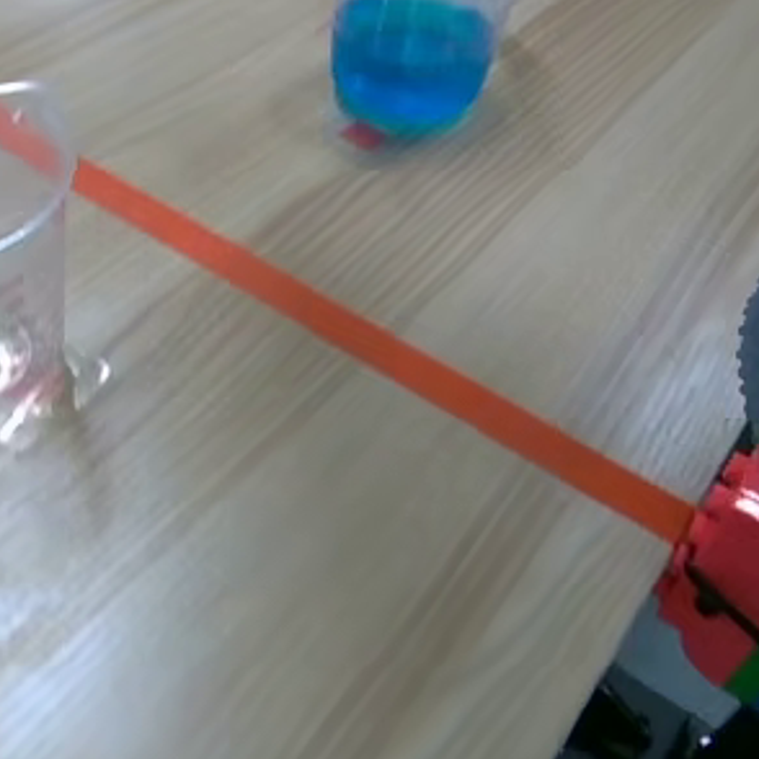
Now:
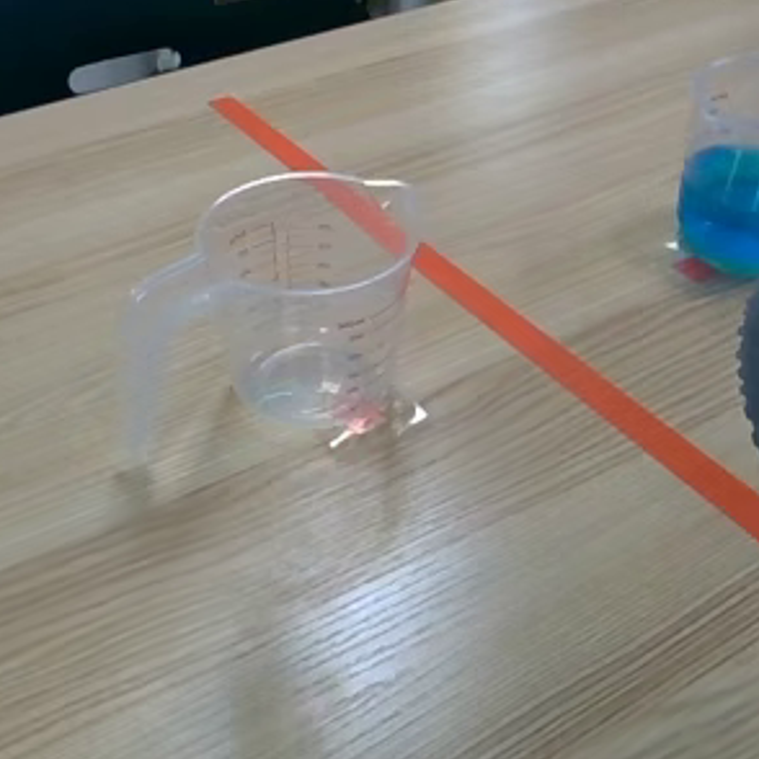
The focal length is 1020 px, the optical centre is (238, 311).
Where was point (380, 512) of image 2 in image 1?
[86, 513]
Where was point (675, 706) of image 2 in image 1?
[469, 669]
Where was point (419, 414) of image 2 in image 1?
[104, 371]
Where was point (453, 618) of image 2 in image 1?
[205, 633]
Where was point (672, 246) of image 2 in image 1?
[333, 112]
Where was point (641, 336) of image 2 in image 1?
[326, 225]
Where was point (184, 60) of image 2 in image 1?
out of view
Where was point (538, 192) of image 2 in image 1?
[176, 66]
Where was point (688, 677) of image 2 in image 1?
[473, 629]
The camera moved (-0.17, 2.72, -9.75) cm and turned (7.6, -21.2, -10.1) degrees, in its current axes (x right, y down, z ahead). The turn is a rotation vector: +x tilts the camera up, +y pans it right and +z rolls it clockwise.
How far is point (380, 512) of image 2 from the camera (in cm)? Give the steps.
In image 1: (86, 513)
Lens distortion: small
Without the rotation = (86, 513) rotated by (-7.6, 21.2, 10.1) degrees = (421, 664)
Parallax in y = 664 - 512 = 152 px
Pixels from centre = 664 - 311 = 353 px
Depth = (focal length * move down - pixels from centre * move ahead) / parallax = (1020 * 2.72 - 353 * (-9.75)) / 152 = (2774.4 - (-3441.75)) / 152 = 6216.15 / 152 = 40.9 cm
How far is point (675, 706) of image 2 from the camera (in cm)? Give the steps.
In image 1: (469, 669)
Lens distortion: small
Without the rotation = (469, 669) rotated by (-7.6, 21.2, 10.1) degrees = (853, 990)
Parallax in y = 990 - 706 = 284 px
Pixels from centre = 990 - 311 = 679 px
Depth = (focal length * move down - pixels from centre * move ahead) / parallax = (1020 * 2.72 - 679 * (-9.75)) / 284 = (2774.4 - (-6620.25)) / 284 = 9394.65 / 284 = 33.1 cm
